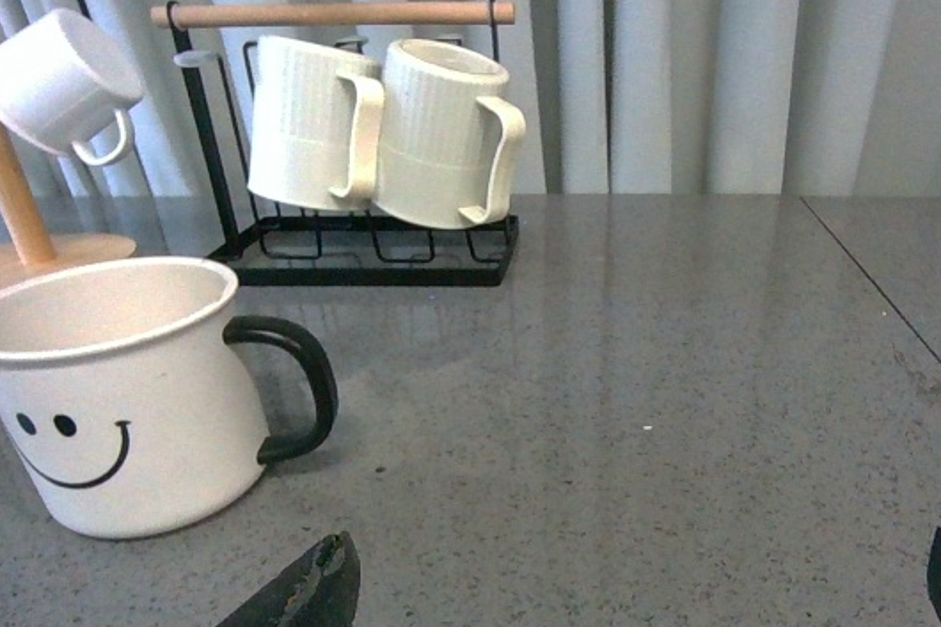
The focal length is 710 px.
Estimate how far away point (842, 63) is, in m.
0.65
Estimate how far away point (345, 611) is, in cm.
9.7
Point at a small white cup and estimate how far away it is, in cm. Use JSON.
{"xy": [70, 86], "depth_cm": 45.8}
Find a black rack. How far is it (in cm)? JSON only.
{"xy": [302, 247], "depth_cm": 58.5}
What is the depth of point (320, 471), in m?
0.32
